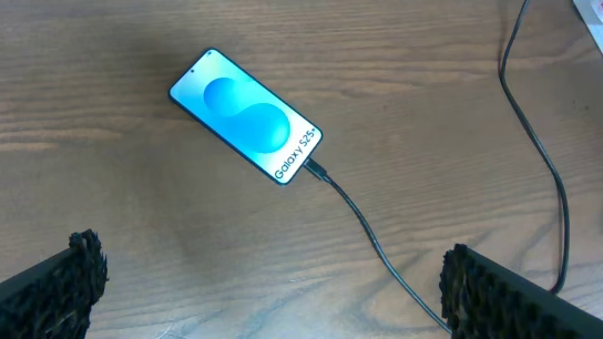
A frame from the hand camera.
**How big is the phone along its longest side? No need to be exact.**
about 155 millimetres

**What distance separates the phone from the camera? No need to be exact.**
about 376 millimetres

**100 millimetres wide hole, the phone pass or not**
yes

